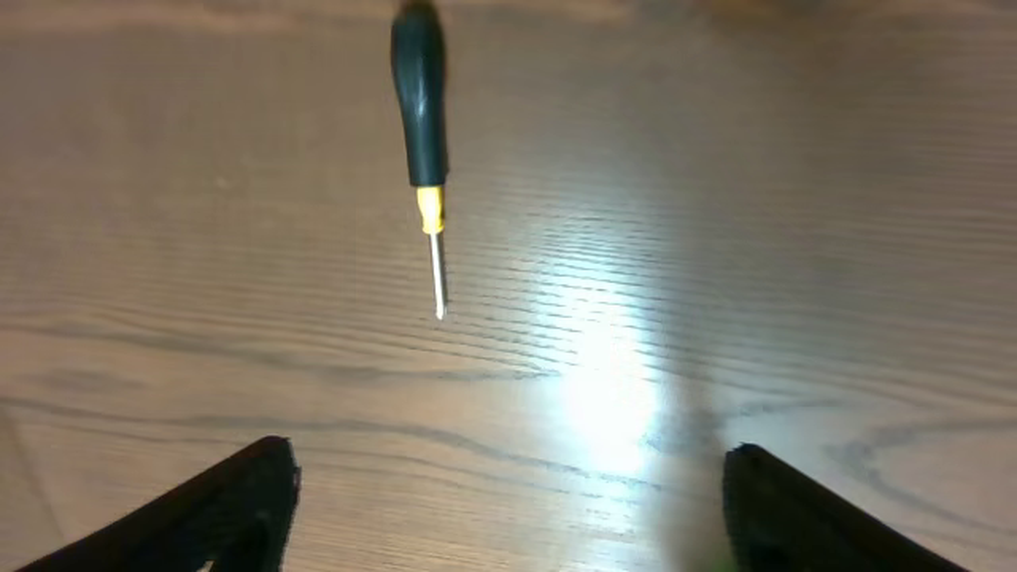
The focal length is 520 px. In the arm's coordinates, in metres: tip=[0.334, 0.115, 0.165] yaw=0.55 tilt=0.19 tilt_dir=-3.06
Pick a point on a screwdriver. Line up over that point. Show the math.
Screwdriver: at (418, 42)
Going straight down, the gripper lands at: (571, 227)
Error right in the image ≈ -0.070 m
Error up in the image ≈ 0.084 m
Image right, in the arm's axes = (cos(yaw), sin(yaw)) = (cos(0.55), sin(0.55)) = (0.853, 0.523)
Image up, in the arm's axes = (-sin(yaw), cos(yaw)) = (-0.523, 0.853)
Move = error right × image right + error up × image up = -0.070 × (0.853, 0.523) + 0.084 × (-0.523, 0.853) = (-0.104, 0.035) m
Goal = tip + move = (0.334, 0.115) + (-0.104, 0.035) = (0.230, 0.150) m
Length of the move = √((-0.104)² + 0.035²) = 0.110 m
Lined up to begin with (within 0.02 m)? 0.110 ≥ 0.02, so no
